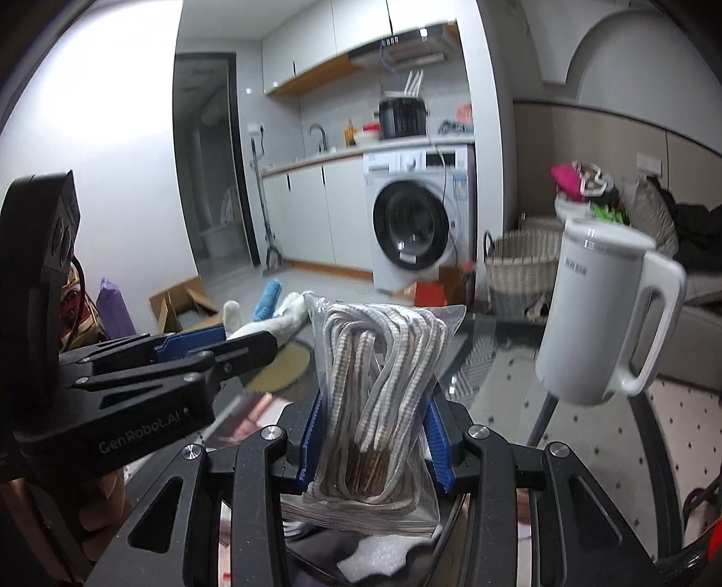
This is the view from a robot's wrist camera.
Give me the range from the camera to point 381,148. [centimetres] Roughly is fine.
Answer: Approx. 132 cm
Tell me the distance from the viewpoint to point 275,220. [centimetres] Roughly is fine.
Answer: Approx. 219 cm
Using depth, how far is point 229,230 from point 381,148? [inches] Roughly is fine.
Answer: Approx. 65 in
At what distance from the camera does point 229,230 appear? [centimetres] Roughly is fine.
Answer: Approx. 223 cm
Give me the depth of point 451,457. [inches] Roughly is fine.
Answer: Approx. 3 in
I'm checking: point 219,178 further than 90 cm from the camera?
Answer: Yes
